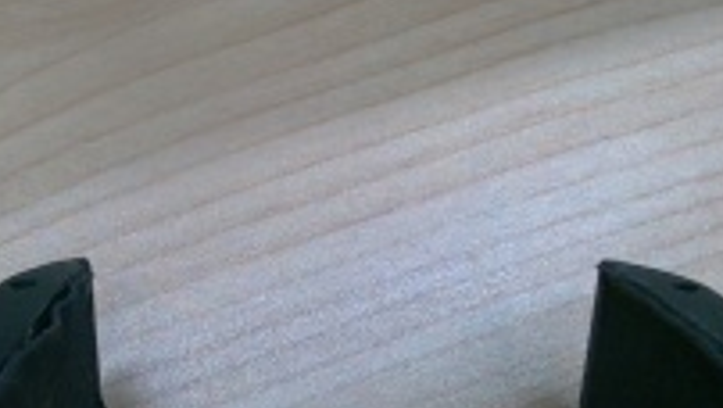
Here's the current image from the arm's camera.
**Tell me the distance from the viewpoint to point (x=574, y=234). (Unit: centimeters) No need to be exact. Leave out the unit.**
13

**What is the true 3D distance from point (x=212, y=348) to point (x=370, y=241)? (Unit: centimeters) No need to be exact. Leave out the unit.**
3

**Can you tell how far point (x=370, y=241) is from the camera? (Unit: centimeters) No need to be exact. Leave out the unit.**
12

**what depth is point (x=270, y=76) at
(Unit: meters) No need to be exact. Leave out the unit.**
0.14

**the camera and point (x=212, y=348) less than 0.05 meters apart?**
no

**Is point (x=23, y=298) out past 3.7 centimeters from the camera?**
yes

